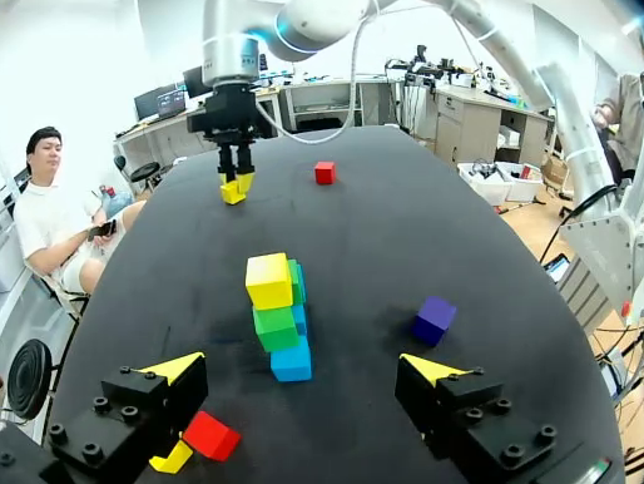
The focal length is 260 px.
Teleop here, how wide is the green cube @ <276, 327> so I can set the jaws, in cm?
3.1 centimetres
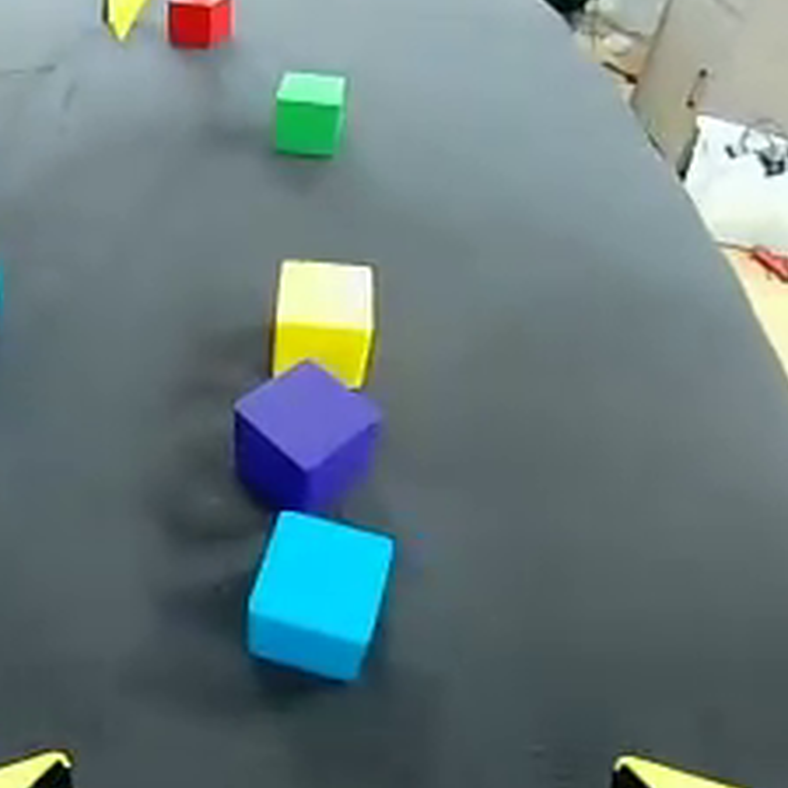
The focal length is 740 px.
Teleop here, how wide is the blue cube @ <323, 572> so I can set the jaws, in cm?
3.1 centimetres
